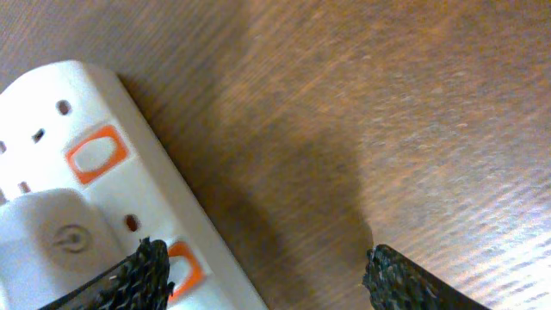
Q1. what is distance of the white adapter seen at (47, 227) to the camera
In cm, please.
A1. 8.5 cm

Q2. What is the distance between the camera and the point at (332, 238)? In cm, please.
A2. 10.9 cm

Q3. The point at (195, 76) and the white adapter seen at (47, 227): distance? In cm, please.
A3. 7.9 cm

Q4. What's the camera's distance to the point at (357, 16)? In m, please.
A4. 0.105 m

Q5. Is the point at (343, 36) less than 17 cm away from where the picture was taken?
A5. Yes

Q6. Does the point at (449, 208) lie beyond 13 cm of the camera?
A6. No

